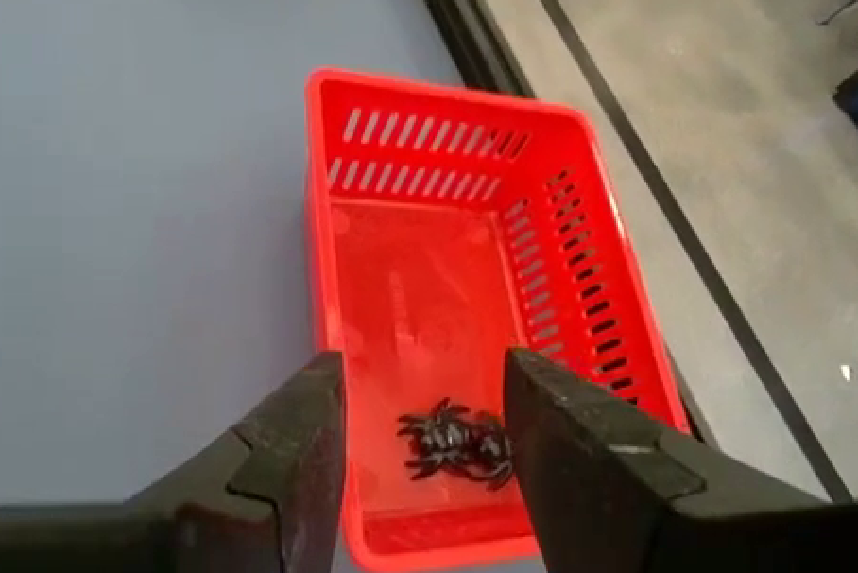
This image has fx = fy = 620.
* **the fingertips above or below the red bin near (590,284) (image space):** Below
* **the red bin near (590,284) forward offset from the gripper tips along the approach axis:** 0.12 meters
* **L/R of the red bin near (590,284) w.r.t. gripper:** Right
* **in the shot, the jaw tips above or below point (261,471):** Above
